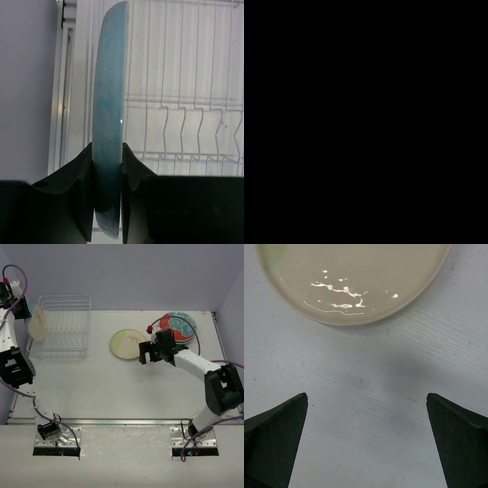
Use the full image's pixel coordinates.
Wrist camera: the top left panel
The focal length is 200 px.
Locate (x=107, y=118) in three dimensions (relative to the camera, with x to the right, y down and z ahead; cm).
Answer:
(-0.8, -0.2, 10.6)

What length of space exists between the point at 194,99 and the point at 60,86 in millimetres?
253

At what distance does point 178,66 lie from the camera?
37.8cm

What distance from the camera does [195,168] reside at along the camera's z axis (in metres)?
0.387

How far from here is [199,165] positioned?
0.387 metres

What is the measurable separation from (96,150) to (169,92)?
0.297 metres

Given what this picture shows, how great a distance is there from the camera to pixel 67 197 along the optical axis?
4.5 cm

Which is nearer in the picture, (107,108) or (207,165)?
(107,108)

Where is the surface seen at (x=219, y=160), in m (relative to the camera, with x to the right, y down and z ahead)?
(0.190, 0.075, 0.391)

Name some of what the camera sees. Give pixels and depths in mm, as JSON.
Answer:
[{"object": "blue-rimmed plate", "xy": [109, 101], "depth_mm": 106}]

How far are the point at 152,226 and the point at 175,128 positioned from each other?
1.197 ft

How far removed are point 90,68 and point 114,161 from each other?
0.949 feet

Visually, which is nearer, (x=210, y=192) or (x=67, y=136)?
(x=210, y=192)

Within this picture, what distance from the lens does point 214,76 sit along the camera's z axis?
1.258 ft

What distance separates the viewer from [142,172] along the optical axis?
8.8cm

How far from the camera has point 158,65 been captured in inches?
14.76

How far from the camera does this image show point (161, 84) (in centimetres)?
37.7

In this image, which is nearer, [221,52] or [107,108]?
[107,108]
